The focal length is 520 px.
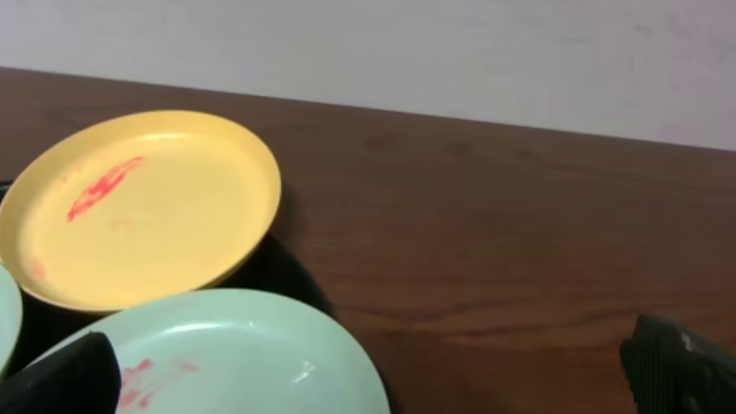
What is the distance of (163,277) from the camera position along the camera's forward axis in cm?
31.8

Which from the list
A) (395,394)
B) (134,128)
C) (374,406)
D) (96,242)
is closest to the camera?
(374,406)

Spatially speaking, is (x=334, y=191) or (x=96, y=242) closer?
(x=96, y=242)

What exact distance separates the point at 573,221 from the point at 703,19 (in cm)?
29.8

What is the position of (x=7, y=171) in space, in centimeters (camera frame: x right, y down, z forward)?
(-30.0, -2.9, 42.1)

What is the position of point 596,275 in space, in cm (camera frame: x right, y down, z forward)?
(17.5, 5.2, 40.2)

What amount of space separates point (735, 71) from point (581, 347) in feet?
1.48

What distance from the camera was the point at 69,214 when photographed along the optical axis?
350 mm

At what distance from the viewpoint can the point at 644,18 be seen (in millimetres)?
555

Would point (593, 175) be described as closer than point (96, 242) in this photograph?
No

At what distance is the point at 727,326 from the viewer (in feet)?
1.23

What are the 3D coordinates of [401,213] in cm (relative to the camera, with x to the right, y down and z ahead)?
(2.8, 0.5, 44.0)

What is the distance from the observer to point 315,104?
0.61 meters

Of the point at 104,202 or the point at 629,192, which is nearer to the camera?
the point at 104,202

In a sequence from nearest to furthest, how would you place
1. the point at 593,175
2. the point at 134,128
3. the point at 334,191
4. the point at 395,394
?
the point at 395,394, the point at 134,128, the point at 334,191, the point at 593,175

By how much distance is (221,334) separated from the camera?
0.924 ft

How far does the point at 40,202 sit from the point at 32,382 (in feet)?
1.06

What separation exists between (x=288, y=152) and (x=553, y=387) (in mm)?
314

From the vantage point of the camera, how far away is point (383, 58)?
58.2cm

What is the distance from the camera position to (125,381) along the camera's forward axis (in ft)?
0.86

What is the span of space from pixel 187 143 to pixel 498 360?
0.903 feet

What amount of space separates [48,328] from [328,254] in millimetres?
180

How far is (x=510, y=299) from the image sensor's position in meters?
0.37
